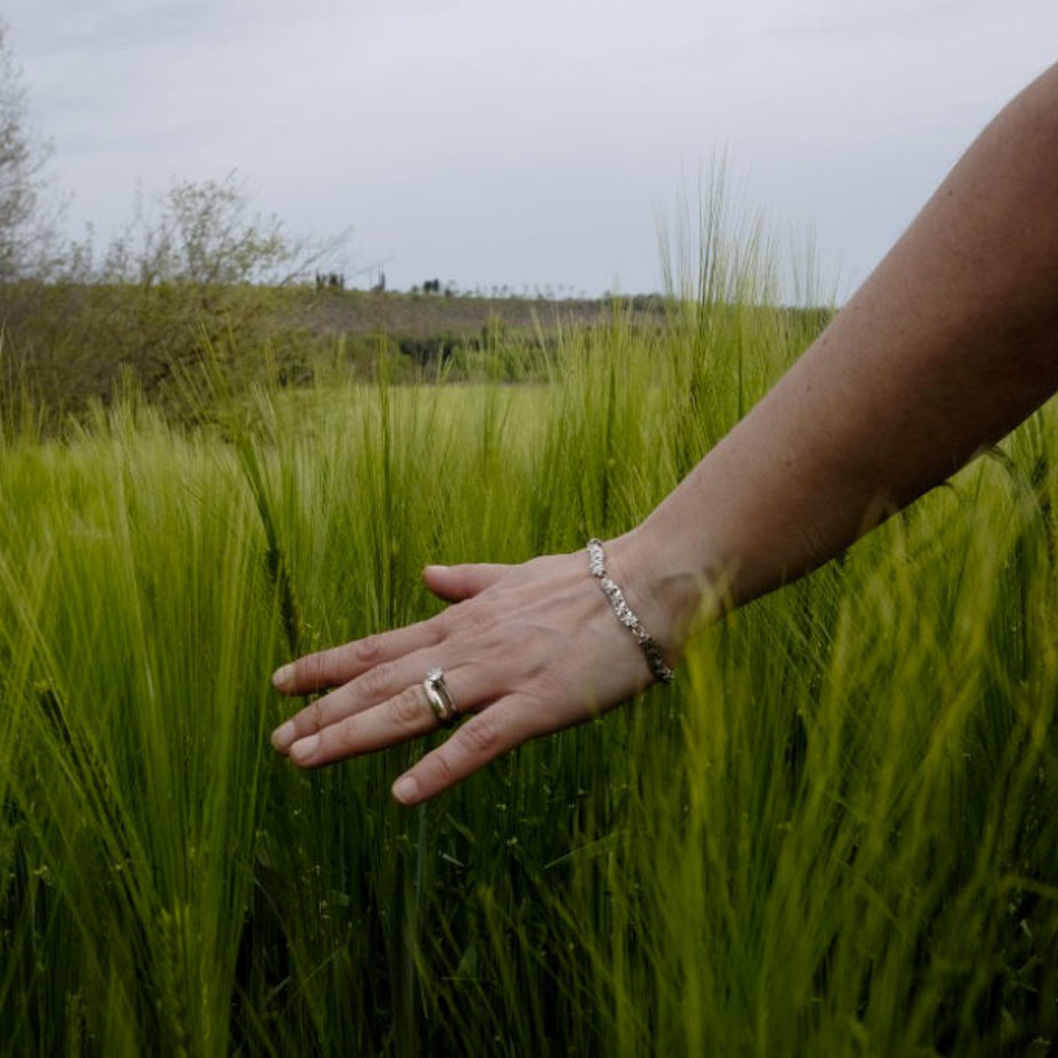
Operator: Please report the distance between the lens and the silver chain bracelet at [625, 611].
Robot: 750 mm
